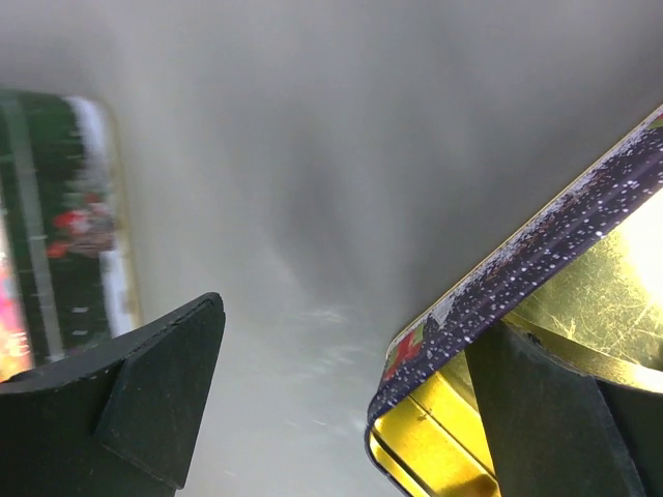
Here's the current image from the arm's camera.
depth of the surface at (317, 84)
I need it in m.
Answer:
0.157 meters or so.
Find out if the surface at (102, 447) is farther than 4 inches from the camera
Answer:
no
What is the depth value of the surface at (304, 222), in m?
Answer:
Depth: 0.171 meters.
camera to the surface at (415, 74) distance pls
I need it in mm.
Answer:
It's 146 millimeters away.
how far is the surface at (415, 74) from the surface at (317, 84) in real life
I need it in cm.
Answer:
Roughly 3.8 centimeters in a straight line.
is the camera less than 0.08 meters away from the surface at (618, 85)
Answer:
no
